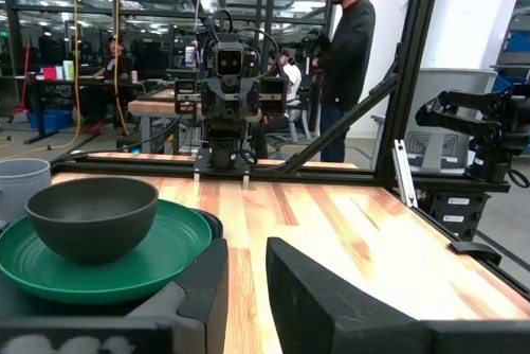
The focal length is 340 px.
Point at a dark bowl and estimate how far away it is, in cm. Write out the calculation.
Location: (88, 236)
Edges: (31, 220), (152, 220)
Size in the image = 152 - 31 = 121 px
Physical size: about 12.5 cm
Depth = focal length * physical size / size in the image = 340 * 12.5 / 121 = 35.1 cm
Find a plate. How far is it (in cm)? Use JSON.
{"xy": [62, 281], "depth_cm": 37.8}
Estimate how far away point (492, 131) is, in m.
0.754
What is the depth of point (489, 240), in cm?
250.5
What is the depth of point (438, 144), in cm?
210.5
